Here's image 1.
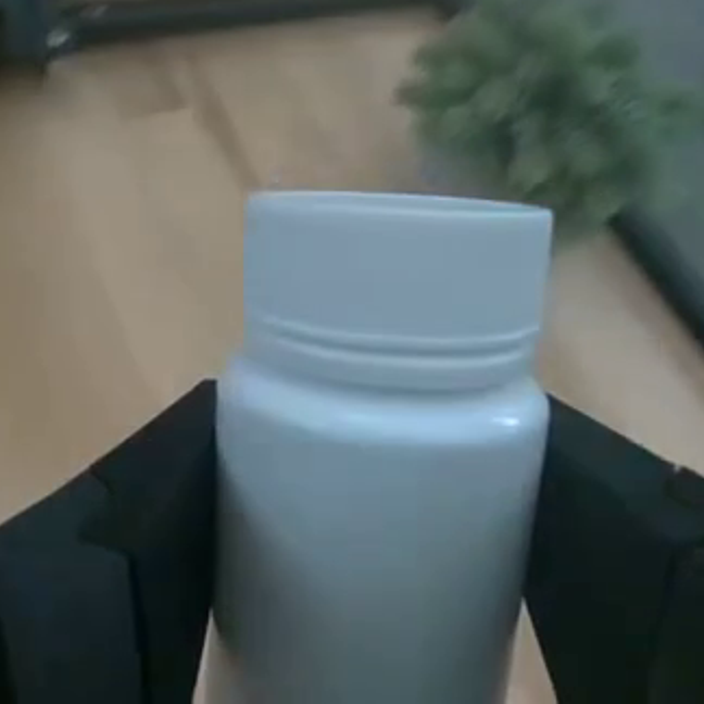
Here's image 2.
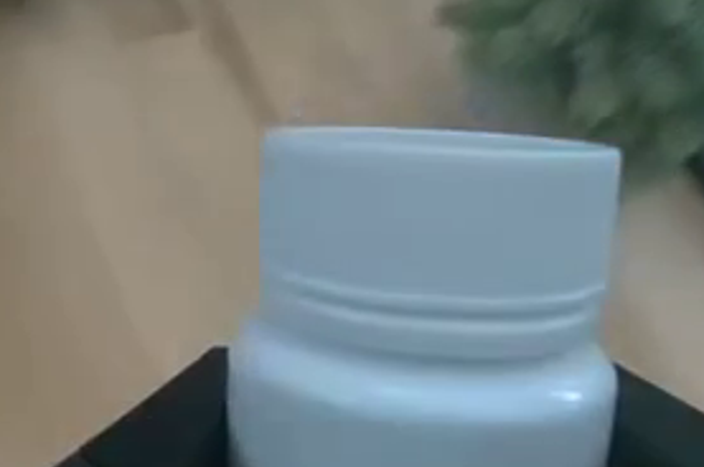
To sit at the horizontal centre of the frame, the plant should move left.
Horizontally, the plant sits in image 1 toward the right.
